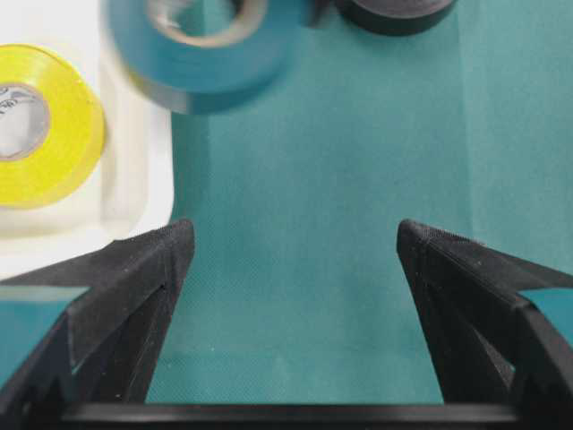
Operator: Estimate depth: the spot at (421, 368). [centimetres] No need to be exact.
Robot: 26 centimetres
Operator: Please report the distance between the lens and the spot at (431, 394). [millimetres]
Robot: 253 millimetres
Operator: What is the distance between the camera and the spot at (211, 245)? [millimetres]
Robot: 265 millimetres
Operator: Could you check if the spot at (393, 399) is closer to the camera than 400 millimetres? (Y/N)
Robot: Y
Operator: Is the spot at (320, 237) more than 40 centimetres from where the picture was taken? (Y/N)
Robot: N
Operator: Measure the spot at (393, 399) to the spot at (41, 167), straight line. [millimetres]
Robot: 188 millimetres
